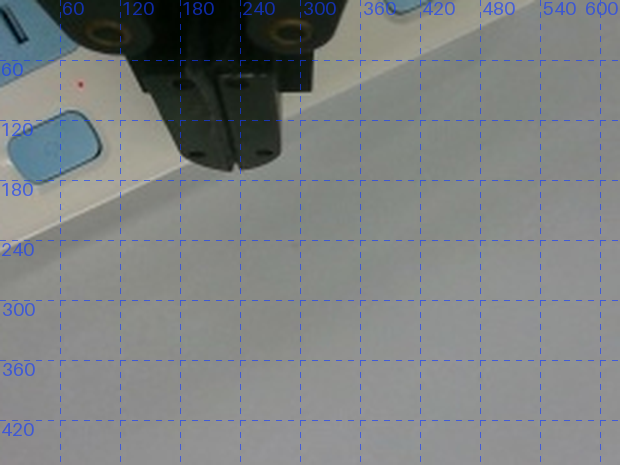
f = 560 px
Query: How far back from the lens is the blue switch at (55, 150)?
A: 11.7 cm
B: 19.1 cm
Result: A
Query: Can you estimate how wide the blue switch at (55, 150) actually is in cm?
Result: 1.2 cm.
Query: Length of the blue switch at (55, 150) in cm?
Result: 1.9 cm.
